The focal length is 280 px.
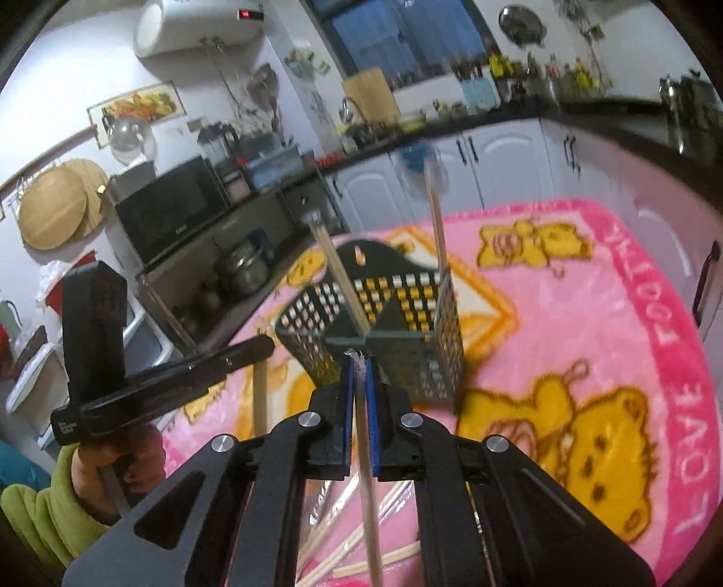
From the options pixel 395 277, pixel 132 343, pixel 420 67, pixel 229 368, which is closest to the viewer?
pixel 229 368

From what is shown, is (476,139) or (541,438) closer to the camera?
(541,438)

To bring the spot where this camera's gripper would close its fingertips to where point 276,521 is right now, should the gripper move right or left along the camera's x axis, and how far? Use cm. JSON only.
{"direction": "left", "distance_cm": 1.8}

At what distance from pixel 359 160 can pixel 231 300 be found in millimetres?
1004

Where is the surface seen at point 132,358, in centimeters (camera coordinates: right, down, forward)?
(-81.3, 22.4, 73.1)

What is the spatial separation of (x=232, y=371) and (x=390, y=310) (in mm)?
154

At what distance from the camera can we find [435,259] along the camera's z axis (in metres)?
0.493

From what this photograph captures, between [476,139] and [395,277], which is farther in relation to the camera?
[476,139]

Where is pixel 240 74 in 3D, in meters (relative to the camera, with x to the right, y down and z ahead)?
(-0.833, -1.558, 1.339)

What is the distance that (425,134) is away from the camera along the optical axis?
3.911ft

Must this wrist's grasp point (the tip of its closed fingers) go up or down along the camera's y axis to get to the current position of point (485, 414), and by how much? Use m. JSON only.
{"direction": "down", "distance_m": 0.076}

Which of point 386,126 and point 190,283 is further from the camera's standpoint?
point 386,126

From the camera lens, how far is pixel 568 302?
0.277 meters

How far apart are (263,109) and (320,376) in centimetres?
200.1

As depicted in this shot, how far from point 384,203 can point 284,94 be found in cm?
109.8

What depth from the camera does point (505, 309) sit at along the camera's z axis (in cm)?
32.2

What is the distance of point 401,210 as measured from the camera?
152.1 centimetres

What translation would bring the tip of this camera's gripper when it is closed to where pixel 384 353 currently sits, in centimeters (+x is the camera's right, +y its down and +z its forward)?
(2.0, 1.2, 10.4)

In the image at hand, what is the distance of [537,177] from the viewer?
1070 millimetres

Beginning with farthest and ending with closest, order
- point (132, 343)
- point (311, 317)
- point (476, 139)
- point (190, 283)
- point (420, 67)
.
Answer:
point (420, 67) > point (190, 283) > point (476, 139) > point (132, 343) > point (311, 317)

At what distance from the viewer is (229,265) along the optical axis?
108.9 centimetres

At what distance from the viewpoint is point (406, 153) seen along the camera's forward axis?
3.997ft

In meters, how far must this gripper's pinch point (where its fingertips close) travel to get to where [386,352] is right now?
0.105

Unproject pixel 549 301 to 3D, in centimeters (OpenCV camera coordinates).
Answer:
(24.4, 0.6, 29.6)

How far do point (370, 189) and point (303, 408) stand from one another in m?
1.404

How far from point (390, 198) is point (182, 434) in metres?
1.463

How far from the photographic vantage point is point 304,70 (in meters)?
1.504
